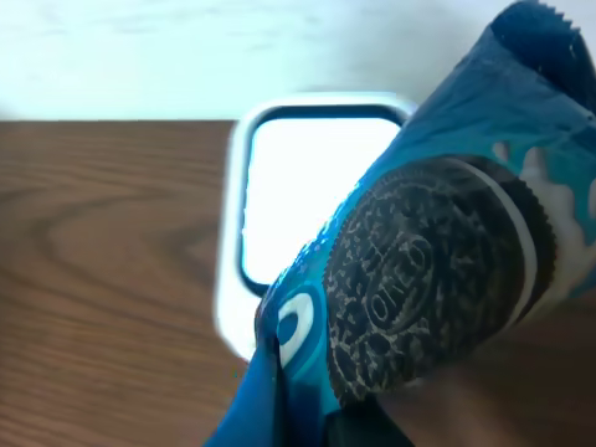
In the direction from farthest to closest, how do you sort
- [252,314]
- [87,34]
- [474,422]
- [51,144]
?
[51,144] > [87,34] > [474,422] > [252,314]

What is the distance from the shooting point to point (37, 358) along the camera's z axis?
0.793ft

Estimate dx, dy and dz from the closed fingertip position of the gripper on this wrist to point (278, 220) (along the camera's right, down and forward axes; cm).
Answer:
(-0.7, -3.6, 6.9)

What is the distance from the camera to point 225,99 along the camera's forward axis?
0.865ft

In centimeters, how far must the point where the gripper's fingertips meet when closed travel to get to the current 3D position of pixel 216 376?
14.0

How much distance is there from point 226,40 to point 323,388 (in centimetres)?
20.2

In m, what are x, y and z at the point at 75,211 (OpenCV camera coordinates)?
(-0.161, -0.009, 0.288)

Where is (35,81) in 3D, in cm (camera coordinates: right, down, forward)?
(-18.7, -10.1, 28.2)

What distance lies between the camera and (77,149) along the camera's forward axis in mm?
315

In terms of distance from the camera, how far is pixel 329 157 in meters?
0.16

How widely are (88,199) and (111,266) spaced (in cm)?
6.2

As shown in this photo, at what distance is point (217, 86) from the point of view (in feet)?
0.83

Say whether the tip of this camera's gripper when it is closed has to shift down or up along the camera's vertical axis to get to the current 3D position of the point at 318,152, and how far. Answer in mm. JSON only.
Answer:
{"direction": "up", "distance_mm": 64}

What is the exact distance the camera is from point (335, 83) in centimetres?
23.1

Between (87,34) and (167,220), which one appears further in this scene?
(167,220)

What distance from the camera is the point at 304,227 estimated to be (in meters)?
0.16

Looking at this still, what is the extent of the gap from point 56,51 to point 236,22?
128 millimetres

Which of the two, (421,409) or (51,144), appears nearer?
(421,409)

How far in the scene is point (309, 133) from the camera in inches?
6.71

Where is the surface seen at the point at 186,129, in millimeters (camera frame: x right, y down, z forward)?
(-83, -70, 301)

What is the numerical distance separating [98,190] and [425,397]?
25.3cm

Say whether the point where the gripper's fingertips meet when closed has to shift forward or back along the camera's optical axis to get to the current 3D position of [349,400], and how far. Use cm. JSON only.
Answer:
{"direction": "back", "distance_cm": 3.5}

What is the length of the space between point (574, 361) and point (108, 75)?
31.1cm

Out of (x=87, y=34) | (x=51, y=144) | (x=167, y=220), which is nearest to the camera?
(x=87, y=34)

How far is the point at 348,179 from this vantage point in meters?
0.16

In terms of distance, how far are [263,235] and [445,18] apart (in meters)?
0.13
